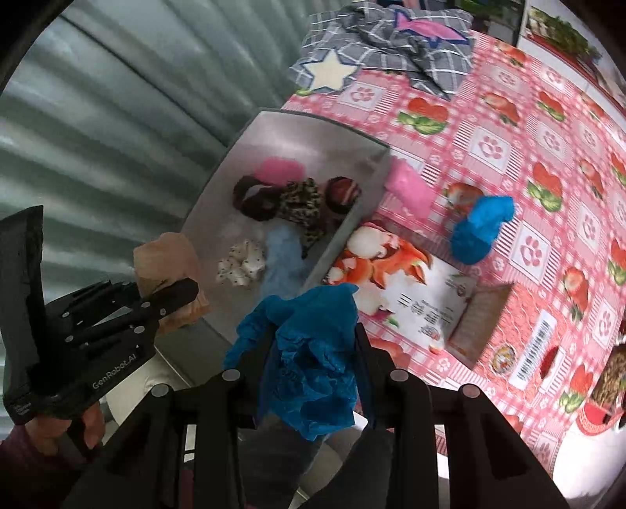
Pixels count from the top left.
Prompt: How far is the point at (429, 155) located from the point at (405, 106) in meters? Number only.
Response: 0.107

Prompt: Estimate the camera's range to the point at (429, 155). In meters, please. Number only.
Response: 0.305

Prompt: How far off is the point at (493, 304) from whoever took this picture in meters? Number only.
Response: 0.160

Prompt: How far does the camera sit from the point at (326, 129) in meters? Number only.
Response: 0.270

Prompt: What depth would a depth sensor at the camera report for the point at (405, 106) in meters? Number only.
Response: 0.322

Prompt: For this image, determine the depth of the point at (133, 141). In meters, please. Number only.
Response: 0.462

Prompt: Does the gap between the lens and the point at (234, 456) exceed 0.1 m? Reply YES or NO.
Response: NO.

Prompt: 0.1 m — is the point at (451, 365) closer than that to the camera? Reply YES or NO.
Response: NO.

